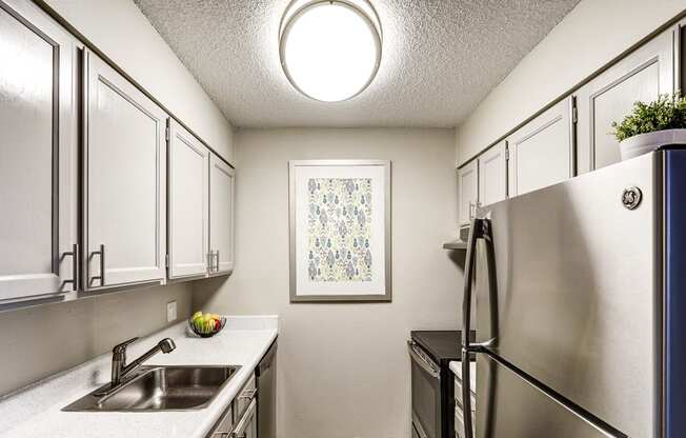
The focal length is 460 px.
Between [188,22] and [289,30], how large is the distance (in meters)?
0.45

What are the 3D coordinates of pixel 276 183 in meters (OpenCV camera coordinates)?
(-0.51, -0.27, 3.49)

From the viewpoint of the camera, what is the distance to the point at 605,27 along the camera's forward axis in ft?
4.95

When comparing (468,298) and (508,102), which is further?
(508,102)

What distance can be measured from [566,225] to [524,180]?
1.33m

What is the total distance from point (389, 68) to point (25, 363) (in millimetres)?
1993

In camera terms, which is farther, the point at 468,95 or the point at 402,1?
the point at 468,95

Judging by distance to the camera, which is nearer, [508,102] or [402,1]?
[402,1]

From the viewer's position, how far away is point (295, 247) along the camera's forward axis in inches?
135

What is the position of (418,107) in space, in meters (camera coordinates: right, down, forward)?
(0.49, -0.73, 3.02)

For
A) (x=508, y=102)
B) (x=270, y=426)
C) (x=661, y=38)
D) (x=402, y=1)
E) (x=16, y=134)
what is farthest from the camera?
(x=270, y=426)

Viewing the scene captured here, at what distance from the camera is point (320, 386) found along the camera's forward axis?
3426 mm

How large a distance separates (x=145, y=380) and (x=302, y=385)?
1.52 m

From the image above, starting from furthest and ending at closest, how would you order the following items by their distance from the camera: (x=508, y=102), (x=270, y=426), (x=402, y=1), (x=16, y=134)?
1. (x=270, y=426)
2. (x=508, y=102)
3. (x=402, y=1)
4. (x=16, y=134)

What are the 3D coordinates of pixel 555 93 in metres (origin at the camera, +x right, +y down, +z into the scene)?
(0.85, -0.51, 1.85)

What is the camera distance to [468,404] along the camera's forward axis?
1297 millimetres

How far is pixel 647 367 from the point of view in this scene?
71cm

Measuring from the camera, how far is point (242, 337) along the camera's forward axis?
3.04m

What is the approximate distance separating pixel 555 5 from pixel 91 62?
5.33 ft

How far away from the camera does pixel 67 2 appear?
1.24 m

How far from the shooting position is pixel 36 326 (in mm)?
1602

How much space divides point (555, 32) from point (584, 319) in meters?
1.45

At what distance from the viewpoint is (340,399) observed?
3430 mm
